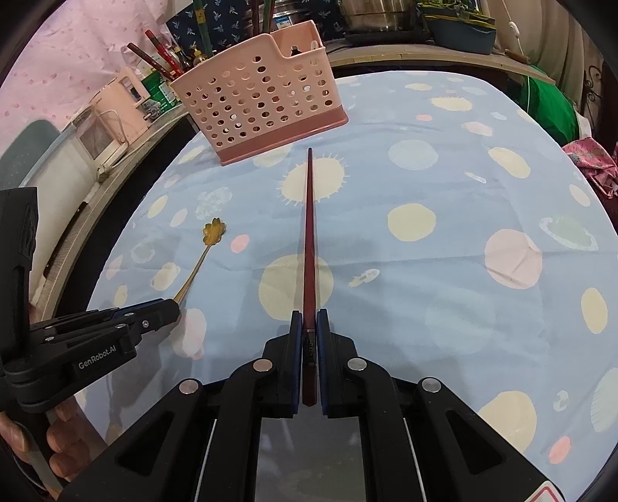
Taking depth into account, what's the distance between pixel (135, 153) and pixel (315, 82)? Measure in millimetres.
Roughly 424 mm in a straight line.
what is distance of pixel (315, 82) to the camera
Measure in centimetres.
It's about 22.0 cm away.
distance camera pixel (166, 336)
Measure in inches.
That's 6.7 in.
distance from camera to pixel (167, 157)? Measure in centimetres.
Roughly 57.1 cm from the viewpoint.
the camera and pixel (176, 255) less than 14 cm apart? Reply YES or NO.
NO
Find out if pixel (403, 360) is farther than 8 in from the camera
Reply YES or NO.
NO
